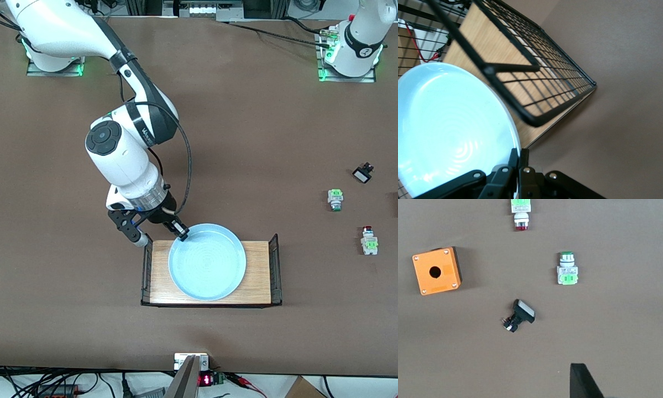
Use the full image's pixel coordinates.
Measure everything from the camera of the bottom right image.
With respect to the gripper tips, the lateral displacement of the red button at (521, 209) is 0.04 m to the right.
Relative to where the jaws point in the wrist view, the red button at (521, 209) is 0.12 m up.
The axial distance from the jaws to the red button at (521, 209) is 0.42 m.
